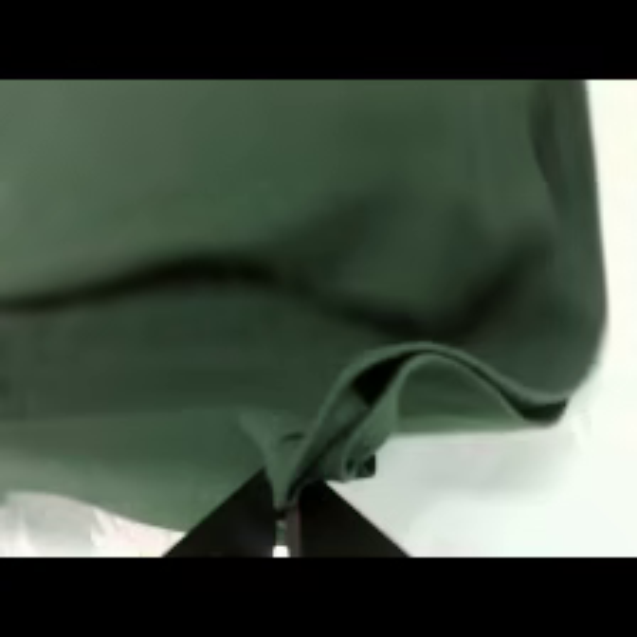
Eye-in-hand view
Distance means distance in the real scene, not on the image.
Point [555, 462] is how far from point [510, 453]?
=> 16 mm
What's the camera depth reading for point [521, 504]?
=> 252 mm
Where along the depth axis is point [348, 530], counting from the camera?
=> 144 mm
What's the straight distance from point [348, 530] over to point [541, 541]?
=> 142 mm
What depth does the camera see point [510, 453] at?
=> 250 mm
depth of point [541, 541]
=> 251 mm
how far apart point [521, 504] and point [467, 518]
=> 24 mm
